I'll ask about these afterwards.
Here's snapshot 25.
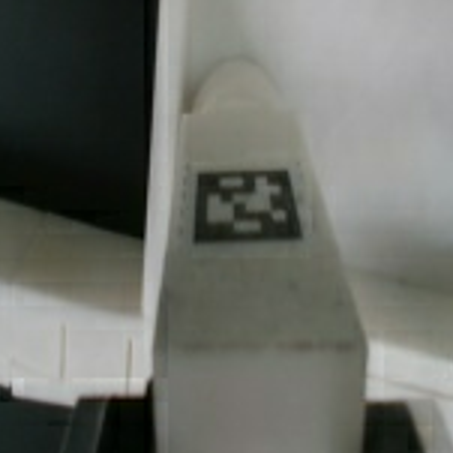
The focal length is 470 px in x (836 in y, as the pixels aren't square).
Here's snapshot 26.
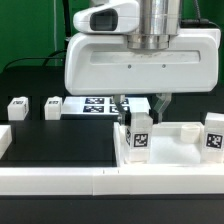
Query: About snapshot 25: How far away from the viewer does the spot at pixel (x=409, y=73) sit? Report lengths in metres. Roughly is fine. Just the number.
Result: 0.15
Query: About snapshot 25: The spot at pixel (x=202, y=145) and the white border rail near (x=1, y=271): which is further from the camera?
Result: white border rail near (x=1, y=271)
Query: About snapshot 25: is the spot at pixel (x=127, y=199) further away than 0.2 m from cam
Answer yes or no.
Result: no
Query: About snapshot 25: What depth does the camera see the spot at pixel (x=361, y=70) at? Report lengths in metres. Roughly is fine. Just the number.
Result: 0.15
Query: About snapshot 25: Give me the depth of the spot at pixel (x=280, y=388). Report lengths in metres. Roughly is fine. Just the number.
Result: 0.07
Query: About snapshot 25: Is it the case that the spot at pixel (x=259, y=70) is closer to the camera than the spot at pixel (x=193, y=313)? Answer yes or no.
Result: no
